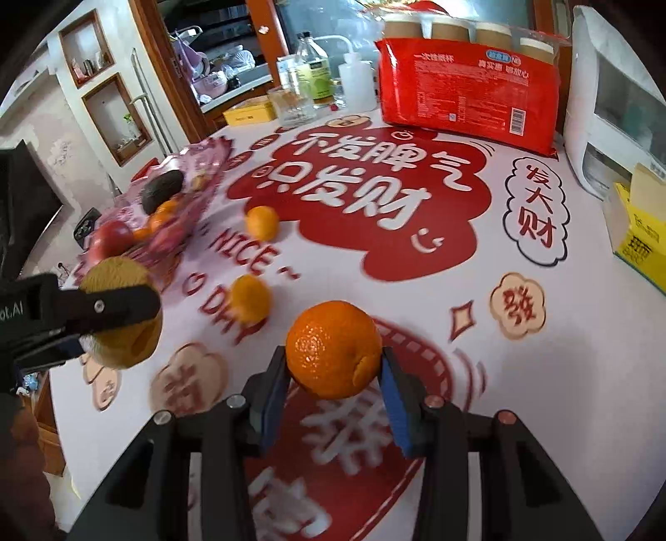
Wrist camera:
Prompt: Listing them right to left as the camera sees them, which should I name first, the dark avocado near <167, 184> or the orange near <334, 341>?
Response: The orange

Prompt: Splitting the image with a vertical line between the dark avocado near <167, 184> and the orange near <334, 341>, is the dark avocado near <167, 184> in the left or right part?
Response: Left

Prompt: Comparing closeness to the camera, which of these claims is accurate: the orange near <334, 341> is nearer or the dark avocado near <167, 184> is nearer?
Response: The orange is nearer

Prompt: If this were one lens of a stereo pair, which would show the larger disparity between left and right images: the orange near <334, 341> or the dark avocado near <167, 184>?
Response: The orange

